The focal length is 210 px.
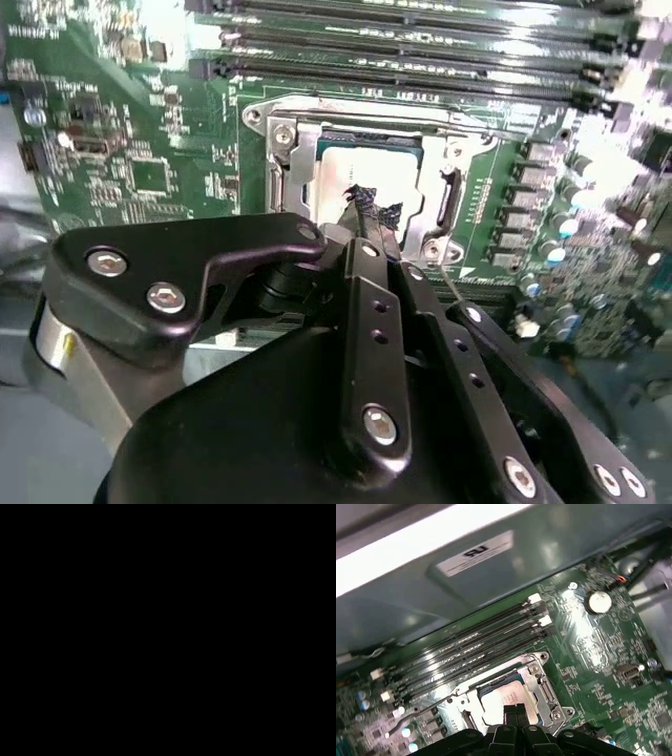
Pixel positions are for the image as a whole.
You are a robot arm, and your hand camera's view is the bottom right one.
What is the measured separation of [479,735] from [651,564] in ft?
0.703

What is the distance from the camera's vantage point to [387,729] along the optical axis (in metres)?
0.189

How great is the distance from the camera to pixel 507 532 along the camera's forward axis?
7.4 cm

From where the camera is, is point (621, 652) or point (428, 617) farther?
point (621, 652)

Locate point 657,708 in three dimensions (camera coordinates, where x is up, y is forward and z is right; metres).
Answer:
(-0.070, 0.189, 0.141)

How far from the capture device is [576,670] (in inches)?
7.46

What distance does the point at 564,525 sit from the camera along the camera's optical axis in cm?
9.2

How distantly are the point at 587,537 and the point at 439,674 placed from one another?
0.520ft

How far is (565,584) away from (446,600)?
116mm

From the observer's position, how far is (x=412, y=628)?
15.5 centimetres

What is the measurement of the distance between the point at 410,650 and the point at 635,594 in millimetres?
223

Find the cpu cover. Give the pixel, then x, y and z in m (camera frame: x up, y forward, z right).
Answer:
[544,686], at (-0.048, 0.183, 0.036)

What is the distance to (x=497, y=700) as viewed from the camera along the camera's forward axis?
0.181 m

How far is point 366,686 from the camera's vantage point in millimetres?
190

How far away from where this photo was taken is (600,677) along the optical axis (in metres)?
0.189

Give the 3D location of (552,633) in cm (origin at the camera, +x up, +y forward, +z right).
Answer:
(-0.1, 17.2, 4.0)

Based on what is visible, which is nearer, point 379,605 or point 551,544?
point 379,605

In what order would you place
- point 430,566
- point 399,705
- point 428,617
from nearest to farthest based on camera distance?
point 430,566
point 428,617
point 399,705
